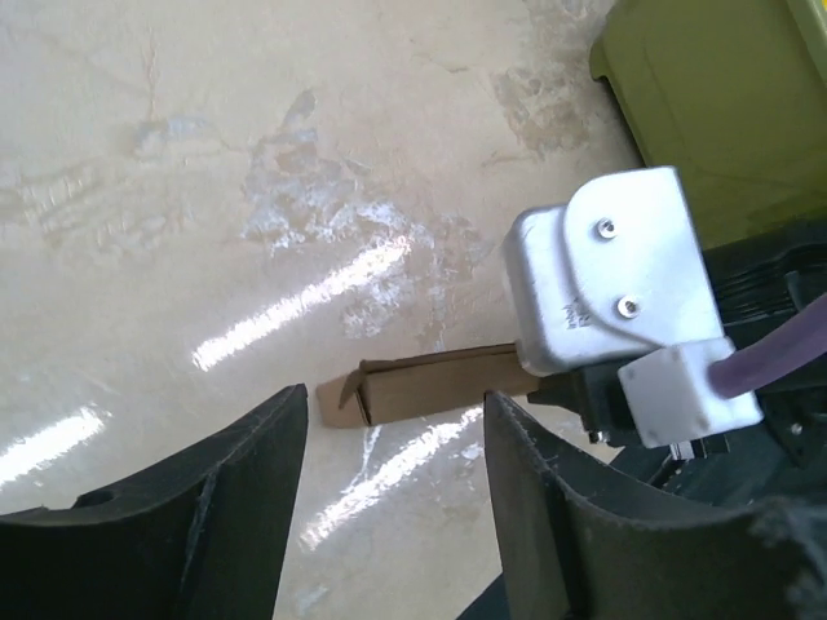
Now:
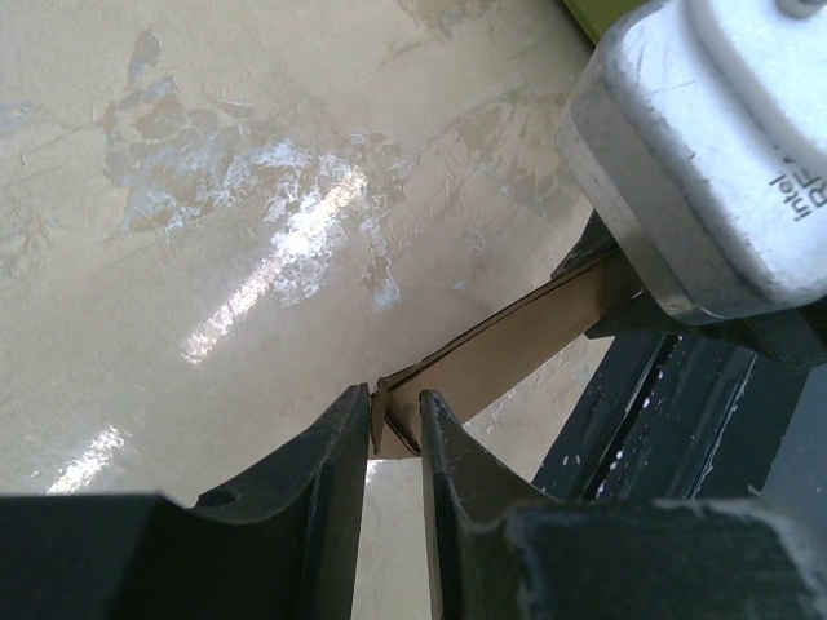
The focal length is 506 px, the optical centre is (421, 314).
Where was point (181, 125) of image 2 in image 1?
[311, 168]
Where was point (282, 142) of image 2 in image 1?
[385, 204]
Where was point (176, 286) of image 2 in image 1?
[266, 293]
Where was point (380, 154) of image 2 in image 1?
[461, 236]
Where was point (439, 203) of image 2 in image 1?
[498, 290]
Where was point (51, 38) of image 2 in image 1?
[237, 78]
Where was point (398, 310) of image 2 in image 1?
hidden
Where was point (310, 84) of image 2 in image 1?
[421, 165]
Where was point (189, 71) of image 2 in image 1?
[330, 129]
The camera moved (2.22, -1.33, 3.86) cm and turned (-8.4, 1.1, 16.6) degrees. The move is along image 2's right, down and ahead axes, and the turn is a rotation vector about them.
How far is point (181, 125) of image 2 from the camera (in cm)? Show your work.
In image 1: (311, 168)
Lens distortion: small
Without the rotation = (311, 168) rotated by (8.4, -1.1, -16.6) degrees = (245, 126)
Disparity in x = 245 - 181 = 64 px
Pixels from centre = 245 - 421 = -176 px
Depth = (focal length * move right - pixels from centre * move ahead) / disparity = (506 * 2.22 - (-176) * 3.86) / 64 = (1123.32 - (-679.36)) / 64 = 1802.68 / 64 = 28.2 cm
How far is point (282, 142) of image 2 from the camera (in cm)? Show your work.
In image 1: (385, 204)
Lens distortion: small
Without the rotation = (385, 204) rotated by (8.4, -1.1, -16.6) degrees = (331, 141)
Disparity in x = 331 - 282 = 49 px
Pixels from centre = 331 - 421 = -90 px
Depth = (focal length * move right - pixels from centre * move ahead) / disparity = (506 * 2.22 - (-90) * 3.86) / 49 = (1123.32 - (-347.4)) / 49 = 1470.72 / 49 = 30.0 cm
